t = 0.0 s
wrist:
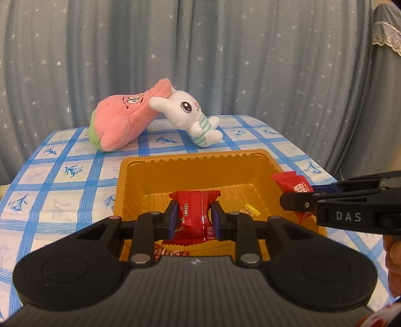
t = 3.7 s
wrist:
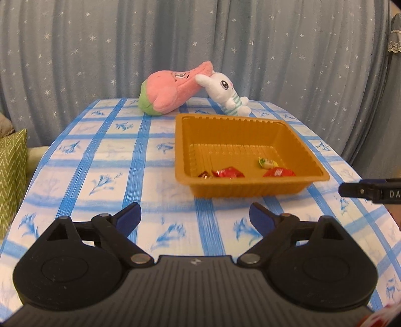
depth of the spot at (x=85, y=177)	30.9 cm
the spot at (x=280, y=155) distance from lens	41.0 cm
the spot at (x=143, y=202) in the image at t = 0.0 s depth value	30.7 cm
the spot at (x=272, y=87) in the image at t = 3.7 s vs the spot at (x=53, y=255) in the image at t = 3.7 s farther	the spot at (x=272, y=87) in the image at t = 3.7 s
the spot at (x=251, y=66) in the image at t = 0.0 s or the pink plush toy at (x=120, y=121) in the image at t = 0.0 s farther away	the spot at (x=251, y=66) in the image at t = 0.0 s
